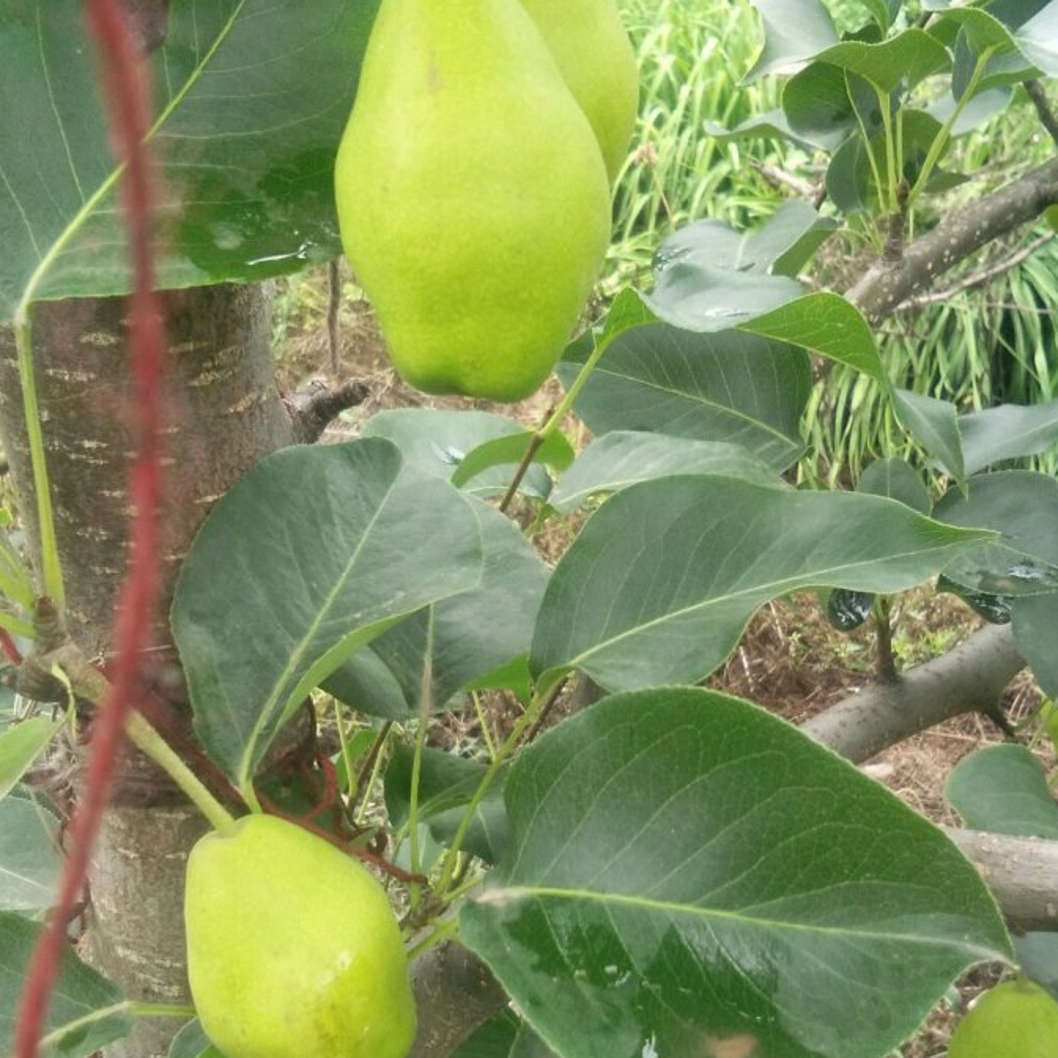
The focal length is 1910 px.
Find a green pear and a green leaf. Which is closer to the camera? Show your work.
Green pear: at (469, 184), depth ~ 35.3 cm
Green leaf: at (720, 907), depth ~ 40.4 cm
Comparison: 35.3 < 40.4
Answer: green pear
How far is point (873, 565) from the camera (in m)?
0.442
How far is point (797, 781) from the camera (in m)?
0.392
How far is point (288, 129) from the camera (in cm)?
42.0
